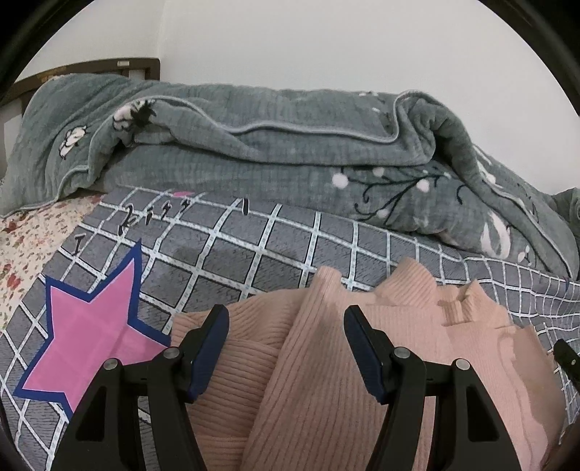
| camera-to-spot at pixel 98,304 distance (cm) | 12.5 |
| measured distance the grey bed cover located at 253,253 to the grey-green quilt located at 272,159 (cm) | 12.2 |
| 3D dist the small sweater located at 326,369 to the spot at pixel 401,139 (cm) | 27.9 |
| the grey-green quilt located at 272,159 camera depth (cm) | 24.1 |
